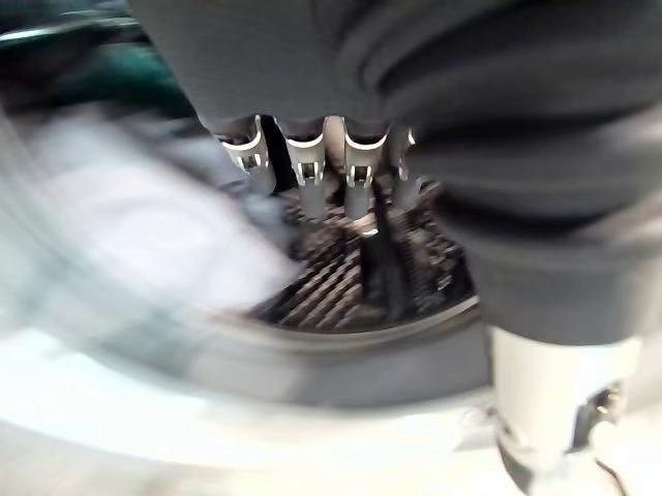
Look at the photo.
Prompt: Measure how far pixel (456, 100) and pixel (300, 171) are from each other. I need it in mm. Use a full sentence.
Response: The distance from pixel (456, 100) to pixel (300, 171) is 89 millimetres.

Prompt: Determine whether pixel (558, 436) is positioned at a distance of less than 210 millimetres from the camera.
Response: Yes

Prompt: which is deeper pixel (456, 100) or pixel (300, 171)
Use a full sentence.
Response: In terms of distance to the camera, between pixel (456, 100) and pixel (300, 171) the larger belongs to pixel (300, 171).

Prompt: Estimate depth: pixel (306, 204). I need it in mm. Use a full sentence.
Response: The range from the camera to pixel (306, 204) is 152 millimetres.

Prompt: How far away from the viewer does pixel (572, 336) sit, in mm? Use a full sentence.
Response: From the lens, pixel (572, 336) is about 79 millimetres away.

Prompt: So how far is pixel (558, 436) from pixel (304, 92), in mm? Use a full sentence.
Response: Measured point to point, pixel (558, 436) and pixel (304, 92) are 136 millimetres apart.

